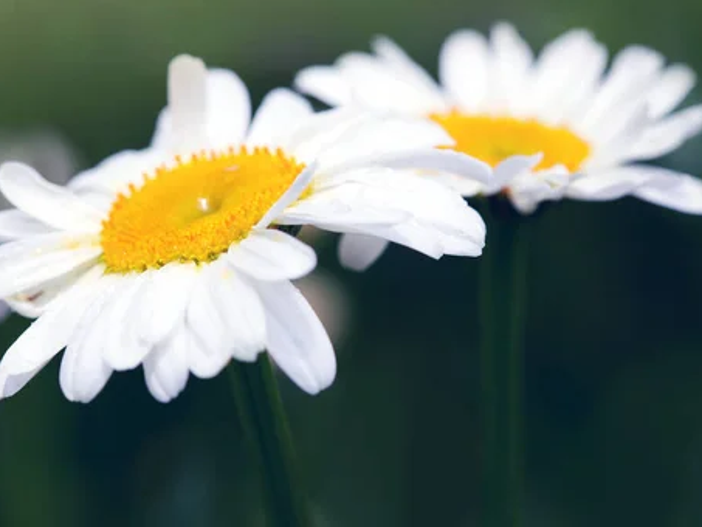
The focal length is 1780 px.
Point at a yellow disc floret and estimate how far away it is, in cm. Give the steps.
Location: (194, 208)
Endpoints: (103, 248), (298, 161)
Apparent span = sqrt((298 - 103)^2 + (248 - 161)^2) = 214 px
Physical span: about 2.0 cm
Distance = focal length * physical span / apparent span = 1780 * 2.0 / 214 = 16.6 cm
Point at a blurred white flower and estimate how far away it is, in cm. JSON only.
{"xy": [540, 113], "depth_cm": 20.0}
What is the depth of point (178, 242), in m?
0.158
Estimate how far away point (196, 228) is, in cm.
15.9
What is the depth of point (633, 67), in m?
0.197
